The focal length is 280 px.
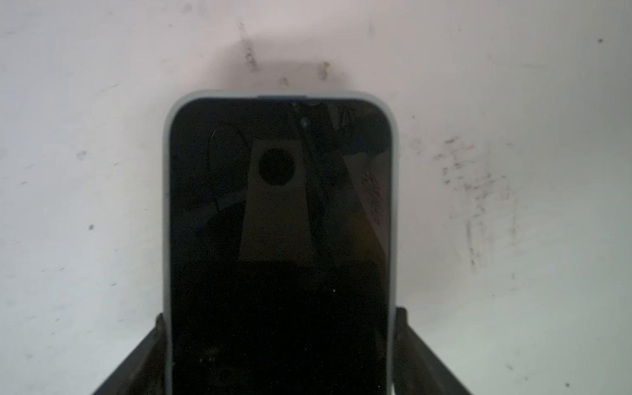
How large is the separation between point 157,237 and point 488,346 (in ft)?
0.485

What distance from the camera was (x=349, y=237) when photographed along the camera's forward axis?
0.298 feet

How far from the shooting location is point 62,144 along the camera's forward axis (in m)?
0.107

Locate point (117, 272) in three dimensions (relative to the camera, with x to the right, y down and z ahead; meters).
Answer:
(-0.086, 0.030, 0.114)

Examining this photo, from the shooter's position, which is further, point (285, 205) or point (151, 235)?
point (151, 235)

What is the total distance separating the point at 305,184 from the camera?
0.287ft

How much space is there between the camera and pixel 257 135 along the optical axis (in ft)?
0.276

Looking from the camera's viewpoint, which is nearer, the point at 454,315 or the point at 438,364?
the point at 438,364

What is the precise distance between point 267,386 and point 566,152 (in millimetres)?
146

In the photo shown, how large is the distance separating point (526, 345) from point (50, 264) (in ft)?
0.675

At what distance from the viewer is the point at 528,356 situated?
13.6 cm

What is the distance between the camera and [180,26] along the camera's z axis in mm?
109

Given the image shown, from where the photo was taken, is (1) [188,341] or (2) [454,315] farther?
(2) [454,315]

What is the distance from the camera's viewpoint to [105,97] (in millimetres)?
107

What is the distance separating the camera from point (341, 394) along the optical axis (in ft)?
0.305

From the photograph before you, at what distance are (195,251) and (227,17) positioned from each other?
0.301 feet

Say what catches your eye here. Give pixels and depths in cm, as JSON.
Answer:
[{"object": "phone", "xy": [279, 212], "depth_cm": 8.7}]

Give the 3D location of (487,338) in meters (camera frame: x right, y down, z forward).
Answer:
(0.071, 0.055, 0.134)
